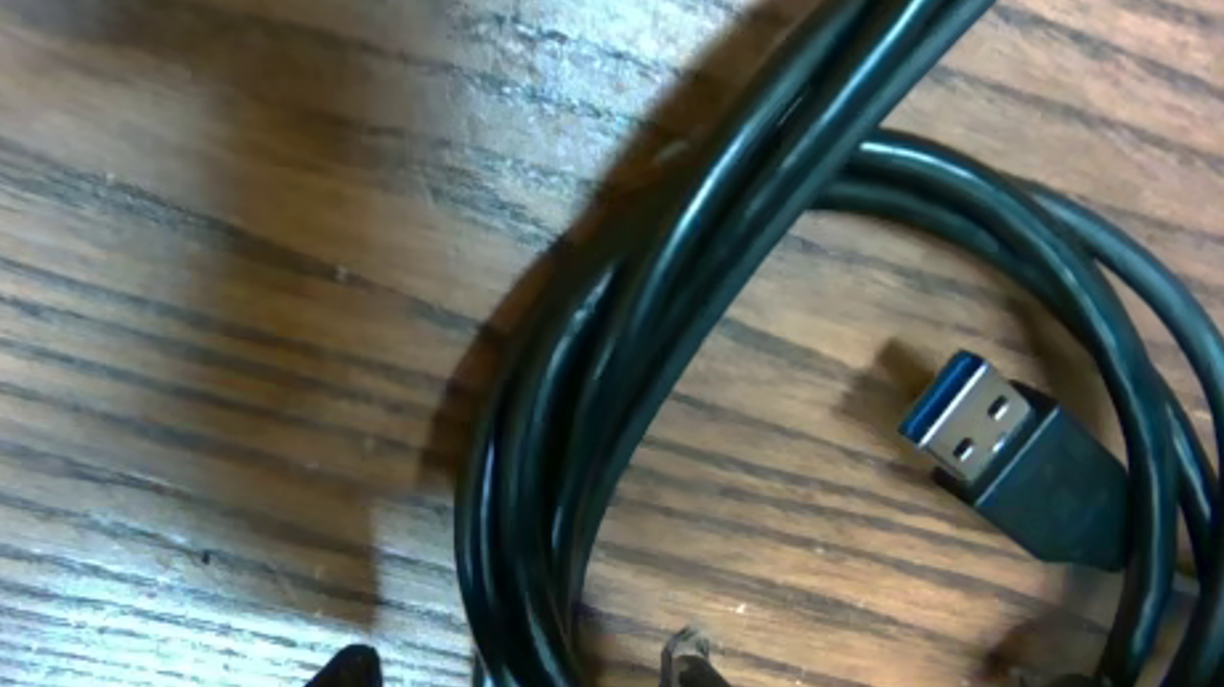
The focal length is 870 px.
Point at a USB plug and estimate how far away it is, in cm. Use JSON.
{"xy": [1028, 468], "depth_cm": 10.2}
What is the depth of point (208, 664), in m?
0.10
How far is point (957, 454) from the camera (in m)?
0.10
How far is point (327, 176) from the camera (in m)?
0.09
